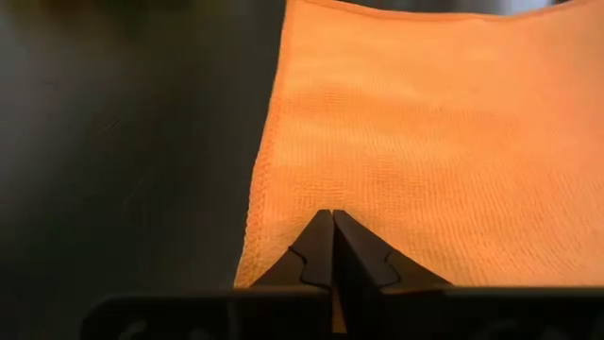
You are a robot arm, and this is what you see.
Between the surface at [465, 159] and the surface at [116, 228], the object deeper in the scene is the surface at [465, 159].
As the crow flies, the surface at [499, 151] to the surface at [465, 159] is 1.6 cm.
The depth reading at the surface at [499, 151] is 12.6 cm.
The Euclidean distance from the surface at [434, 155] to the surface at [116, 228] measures 12.2 cm.
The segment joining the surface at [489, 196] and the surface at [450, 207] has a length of 1.7 cm.
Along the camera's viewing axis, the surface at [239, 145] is 12.4 cm out.
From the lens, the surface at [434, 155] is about 12.4 cm away.
